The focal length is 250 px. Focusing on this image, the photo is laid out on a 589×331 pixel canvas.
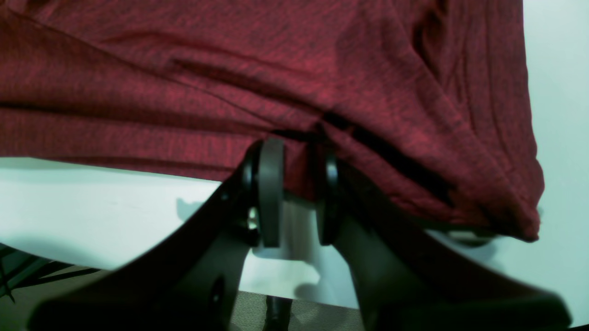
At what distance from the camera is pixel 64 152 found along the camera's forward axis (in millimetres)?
117

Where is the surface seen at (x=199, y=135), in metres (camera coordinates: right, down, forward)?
(-0.045, -0.014, 0.118)

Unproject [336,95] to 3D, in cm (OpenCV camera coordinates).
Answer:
(1.7, -3.0, 10.8)

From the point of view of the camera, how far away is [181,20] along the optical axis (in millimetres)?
118

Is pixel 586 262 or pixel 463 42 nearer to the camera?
pixel 463 42

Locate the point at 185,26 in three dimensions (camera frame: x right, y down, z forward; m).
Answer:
(-0.052, -0.066, 0.119)

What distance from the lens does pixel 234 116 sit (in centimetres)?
11.4

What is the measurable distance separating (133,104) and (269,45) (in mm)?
68

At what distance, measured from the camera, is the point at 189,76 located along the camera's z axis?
0.113 metres

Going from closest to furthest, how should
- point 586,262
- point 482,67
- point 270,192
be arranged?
point 270,192 → point 482,67 → point 586,262

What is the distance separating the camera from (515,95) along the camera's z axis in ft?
0.384

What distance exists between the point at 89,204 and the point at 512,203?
0.726 feet

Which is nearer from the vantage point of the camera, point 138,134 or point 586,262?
point 138,134

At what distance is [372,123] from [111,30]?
0.419 feet

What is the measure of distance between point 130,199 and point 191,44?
0.310 ft

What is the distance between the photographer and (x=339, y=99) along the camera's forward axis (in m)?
0.108

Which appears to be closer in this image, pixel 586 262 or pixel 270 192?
pixel 270 192

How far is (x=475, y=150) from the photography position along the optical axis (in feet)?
0.357

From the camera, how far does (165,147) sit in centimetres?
11.7

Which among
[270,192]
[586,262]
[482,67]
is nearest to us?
[270,192]

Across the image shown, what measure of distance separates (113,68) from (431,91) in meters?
0.144

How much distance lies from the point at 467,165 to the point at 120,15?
17.2 centimetres

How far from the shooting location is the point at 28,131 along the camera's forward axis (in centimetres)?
11.5
